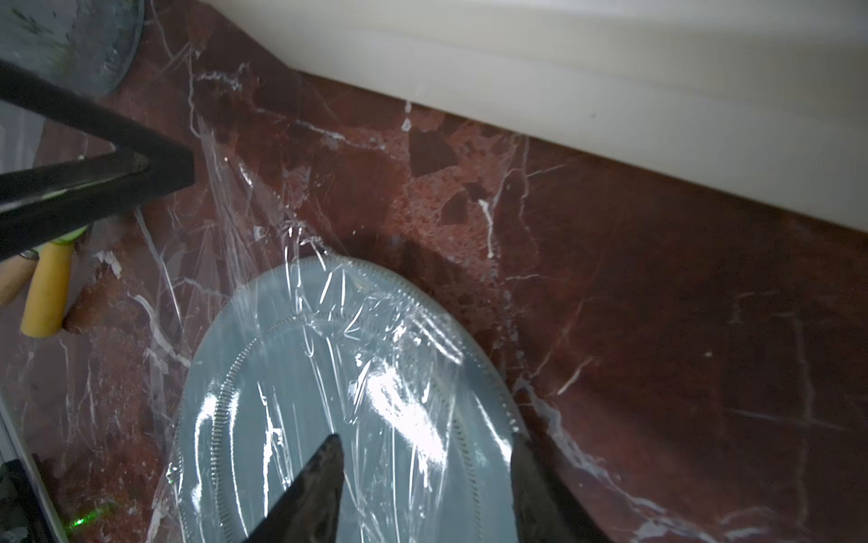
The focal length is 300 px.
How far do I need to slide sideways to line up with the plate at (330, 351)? Left: 0.051 m
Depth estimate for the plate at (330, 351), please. 0.162 m
